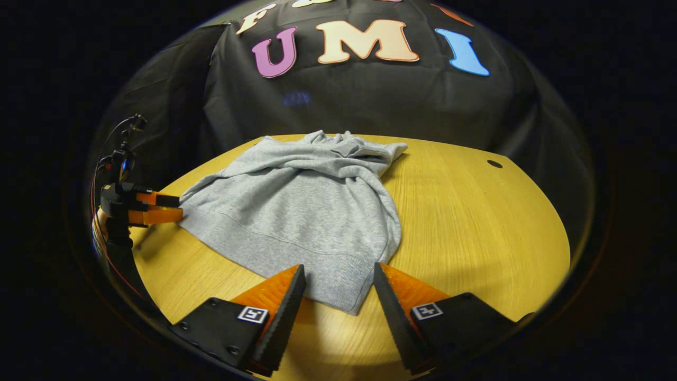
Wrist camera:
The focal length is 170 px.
Of the two, the bench located at 476,227 and the surface at 235,172, which is closest to the camera?
bench located at 476,227

how far away is the surface at 429,253 from the camera in this shot
Report lengths in cm. Leave out the unit.
16.2

Depth-wise, which is further back, the surface at 340,163 or the surface at 208,248?
surface at 340,163

So how far away from us is the sweatshirt located at 301,211 in this picture, in cm? Leave out the unit.
24.5

Of the two, the surface at 435,156 and the surface at 320,212, which one is farther back?
surface at 435,156

Tell me how far into the scene the surface at 342,283 sits, measured from the camera. Report lengths in cm. Leave out the unit.
14.7

